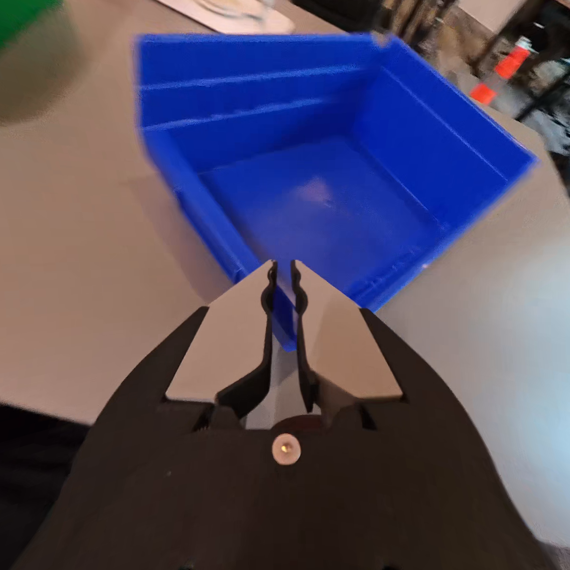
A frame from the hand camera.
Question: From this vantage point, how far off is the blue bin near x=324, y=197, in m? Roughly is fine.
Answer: around 0.27 meters

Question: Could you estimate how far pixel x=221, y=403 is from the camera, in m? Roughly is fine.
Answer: around 0.06 meters

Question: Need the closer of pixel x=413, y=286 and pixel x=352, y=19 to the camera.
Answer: pixel x=413, y=286

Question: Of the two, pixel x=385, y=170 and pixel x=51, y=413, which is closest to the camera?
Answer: pixel x=51, y=413

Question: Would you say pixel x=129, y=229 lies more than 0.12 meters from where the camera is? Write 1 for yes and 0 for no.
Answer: 1

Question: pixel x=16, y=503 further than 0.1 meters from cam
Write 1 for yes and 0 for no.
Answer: 1

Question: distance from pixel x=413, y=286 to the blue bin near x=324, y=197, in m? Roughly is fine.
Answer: around 0.14 meters

